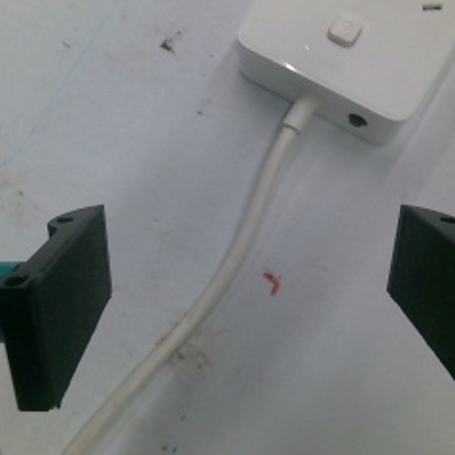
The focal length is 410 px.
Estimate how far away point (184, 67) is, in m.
0.216
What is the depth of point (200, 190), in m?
0.206
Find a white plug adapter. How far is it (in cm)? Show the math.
Position in the image: (357, 52)
Opposite edges: (243, 72), (442, 72)
Apparent size = 442 - 243 = 199 px
True size ~ 8.7 cm
Distance = focal length * true size / apparent size = 410 * 8.7 / 199 = 17.9 cm
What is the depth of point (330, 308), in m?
0.190
